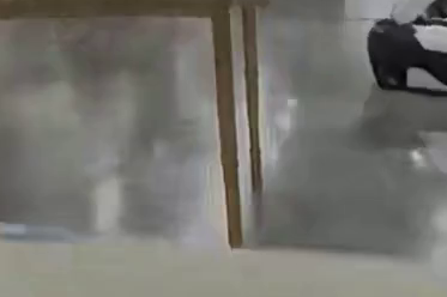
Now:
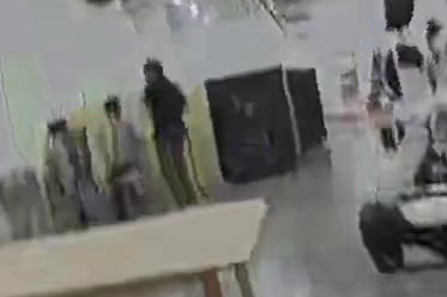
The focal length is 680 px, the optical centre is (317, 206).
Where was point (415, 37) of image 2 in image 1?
out of view
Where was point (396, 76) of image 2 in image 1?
out of view
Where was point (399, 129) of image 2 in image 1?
out of view
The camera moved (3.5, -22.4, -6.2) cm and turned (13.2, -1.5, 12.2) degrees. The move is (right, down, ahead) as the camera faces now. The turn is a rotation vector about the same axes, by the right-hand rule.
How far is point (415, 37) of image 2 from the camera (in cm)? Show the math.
In image 1: out of view, so can't triangulate
Depth by eye ≈ 366.6 cm
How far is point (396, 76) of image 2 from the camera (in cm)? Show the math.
In image 1: out of view, so can't triangulate
Depth by eye ≈ 359.6 cm
